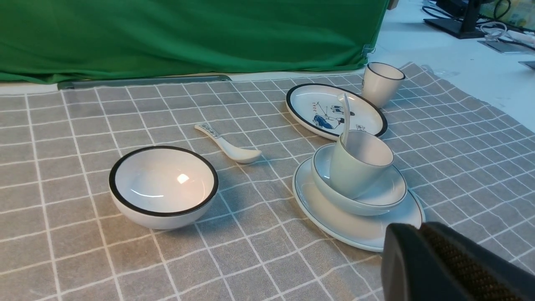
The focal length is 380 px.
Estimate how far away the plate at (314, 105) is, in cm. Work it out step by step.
True size ≈ 18.9 cm
Opposite edges: (286, 99), (386, 129)
Size in pixels = √((386 − 286)² + (129 − 99)²) = 104 px
Depth = focal length × true size / size in pixels = 380 × 18.9 / 104 = 69.1 cm
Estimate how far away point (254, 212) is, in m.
0.472
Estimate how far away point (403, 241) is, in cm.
10.2
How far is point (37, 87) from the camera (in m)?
0.582
